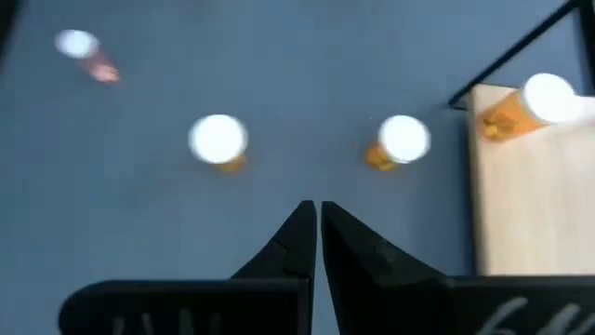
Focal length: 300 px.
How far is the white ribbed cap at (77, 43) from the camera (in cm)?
27.9
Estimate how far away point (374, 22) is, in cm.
38.5
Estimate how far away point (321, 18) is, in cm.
38.0
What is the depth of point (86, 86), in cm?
33.3
